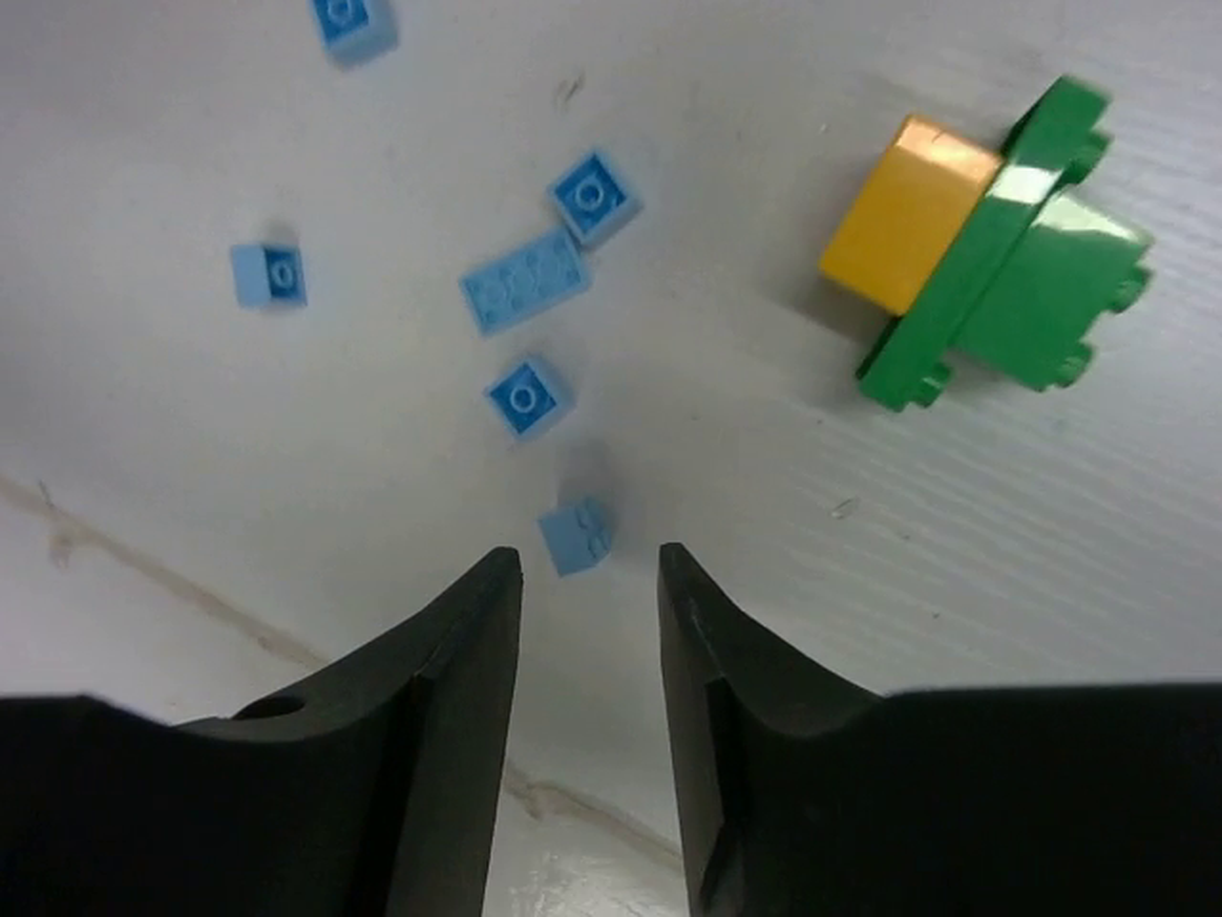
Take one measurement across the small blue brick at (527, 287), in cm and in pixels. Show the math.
Real size ~ 1.6 cm
Edges: (511, 253), (539, 311)
Size in the image = sqrt((539 - 511)**2 + (311 - 253)**2) = 64 px
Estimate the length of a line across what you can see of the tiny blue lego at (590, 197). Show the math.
Real size ~ 1.7 cm
Edges: (570, 171), (616, 230)
Size in the image = sqrt((616 - 570)**2 + (230 - 171)**2) = 75 px
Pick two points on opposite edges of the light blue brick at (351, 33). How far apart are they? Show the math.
Real size ~ 1.8 cm
Edges: (321, 33), (396, 33)
Size in the image = 396 - 321 = 75 px
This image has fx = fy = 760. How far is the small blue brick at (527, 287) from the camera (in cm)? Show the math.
Distance = focal length * real size / size in the image = 760 * 1.6 / 64 = 19.0 cm
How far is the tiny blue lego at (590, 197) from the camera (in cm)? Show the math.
Distance = focal length * real size / size in the image = 760 * 1.7 / 75 = 17.2 cm
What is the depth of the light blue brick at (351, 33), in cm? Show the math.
Distance = focal length * real size / size in the image = 760 * 1.8 / 75 = 18.2 cm
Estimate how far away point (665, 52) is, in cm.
17.3
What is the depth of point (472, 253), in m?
0.194
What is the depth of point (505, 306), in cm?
19.0
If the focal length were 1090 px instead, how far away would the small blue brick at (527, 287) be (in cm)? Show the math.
Distance = focal length * real size / size in the image = 1090 * 1.6 / 64 = 27.2 cm
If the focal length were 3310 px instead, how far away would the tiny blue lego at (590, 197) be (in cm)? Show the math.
Distance = focal length * real size / size in the image = 3310 * 1.7 / 75 = 75.0 cm
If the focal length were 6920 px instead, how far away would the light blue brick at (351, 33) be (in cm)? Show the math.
Distance = focal length * real size / size in the image = 6920 * 1.8 / 75 = 166.1 cm
